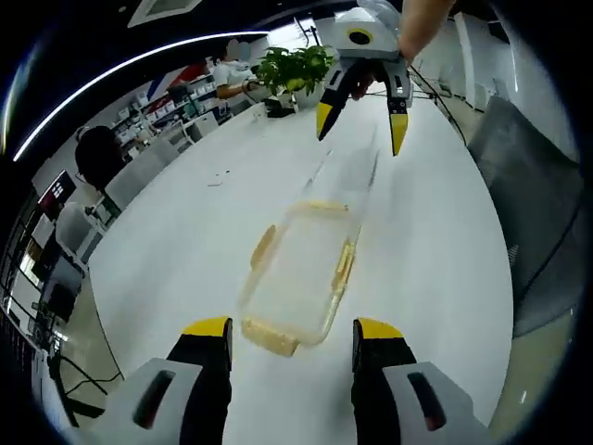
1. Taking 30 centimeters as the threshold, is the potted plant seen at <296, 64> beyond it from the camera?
Yes
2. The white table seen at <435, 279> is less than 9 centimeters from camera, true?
No
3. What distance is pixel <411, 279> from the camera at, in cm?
18.0 centimeters
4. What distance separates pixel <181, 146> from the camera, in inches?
101.2 inches
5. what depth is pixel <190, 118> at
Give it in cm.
339.5 centimeters
